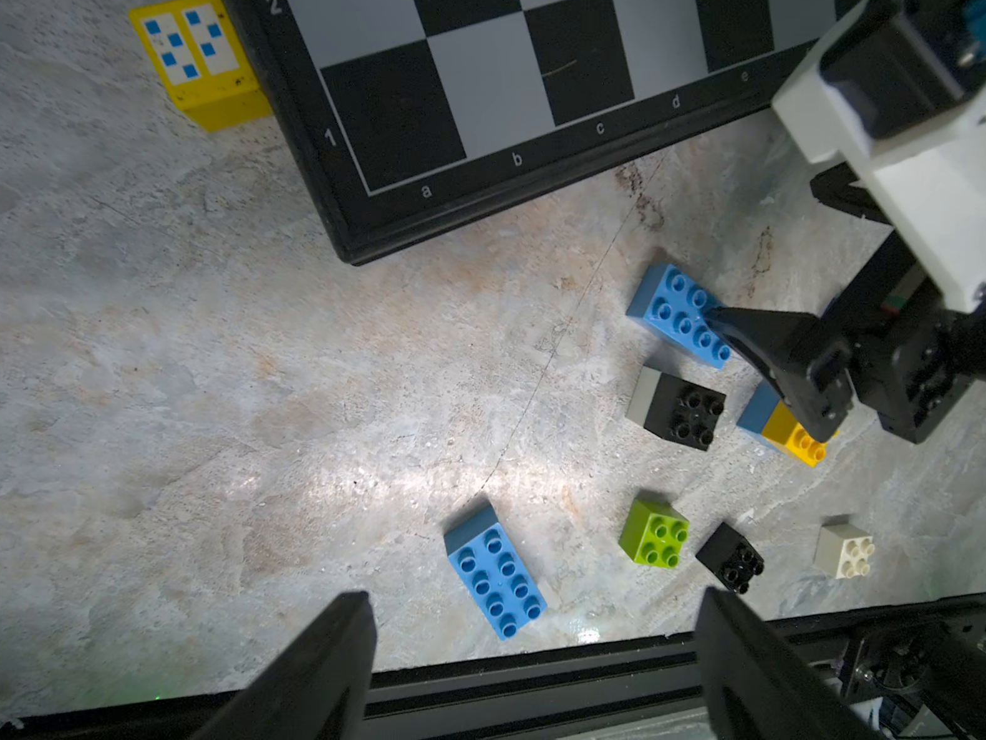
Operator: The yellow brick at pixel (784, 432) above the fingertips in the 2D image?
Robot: yes
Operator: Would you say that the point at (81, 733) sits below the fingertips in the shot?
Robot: yes
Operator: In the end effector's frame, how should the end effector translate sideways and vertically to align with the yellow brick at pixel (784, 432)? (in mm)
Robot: right: 152 millimetres; down: 56 millimetres
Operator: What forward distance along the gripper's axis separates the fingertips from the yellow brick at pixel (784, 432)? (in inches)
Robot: 5.9 inches
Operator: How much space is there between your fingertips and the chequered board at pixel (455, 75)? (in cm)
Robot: 17.0 centimetres
